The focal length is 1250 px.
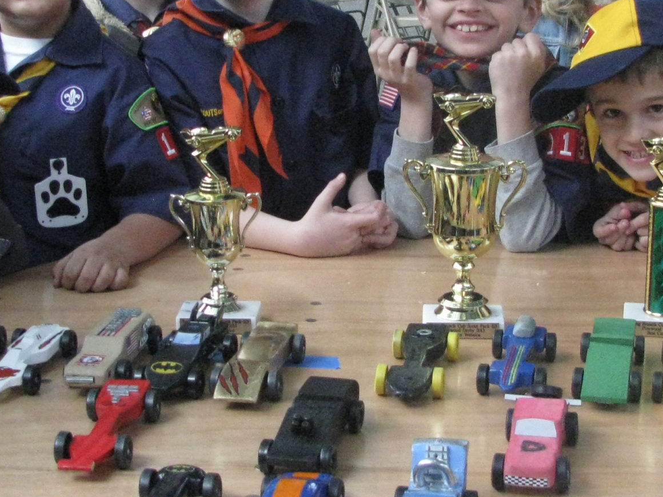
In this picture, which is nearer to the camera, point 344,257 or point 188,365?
point 188,365

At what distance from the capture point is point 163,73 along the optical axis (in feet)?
7.99

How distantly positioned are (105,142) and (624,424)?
4.13 feet

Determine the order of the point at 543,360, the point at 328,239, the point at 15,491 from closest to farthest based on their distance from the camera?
the point at 15,491 → the point at 543,360 → the point at 328,239

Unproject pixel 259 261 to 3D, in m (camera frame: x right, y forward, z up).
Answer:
(-0.12, 2.11, -0.02)

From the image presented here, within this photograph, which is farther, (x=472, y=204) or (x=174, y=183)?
(x=174, y=183)

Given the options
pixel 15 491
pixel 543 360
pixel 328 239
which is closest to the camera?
pixel 15 491

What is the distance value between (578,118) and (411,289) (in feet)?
1.58

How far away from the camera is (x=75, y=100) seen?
233 cm

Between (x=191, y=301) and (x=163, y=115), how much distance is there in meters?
0.58

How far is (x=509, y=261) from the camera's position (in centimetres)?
208

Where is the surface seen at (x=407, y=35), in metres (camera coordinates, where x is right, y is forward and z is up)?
(0.58, 9.50, 1.63)

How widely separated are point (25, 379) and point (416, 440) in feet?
1.64

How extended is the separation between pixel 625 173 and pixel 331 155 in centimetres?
64

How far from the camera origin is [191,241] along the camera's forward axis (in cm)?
179

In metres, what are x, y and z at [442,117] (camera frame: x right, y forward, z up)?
(0.20, 2.30, 0.24)

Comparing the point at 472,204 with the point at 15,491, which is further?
the point at 472,204

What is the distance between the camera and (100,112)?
234 centimetres

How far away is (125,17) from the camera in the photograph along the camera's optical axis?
2972 mm

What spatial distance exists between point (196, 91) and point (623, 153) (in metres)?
0.85

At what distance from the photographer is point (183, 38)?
2.44 m

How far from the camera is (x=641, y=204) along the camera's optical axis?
2.15 meters

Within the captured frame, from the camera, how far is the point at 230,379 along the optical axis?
57.9 inches
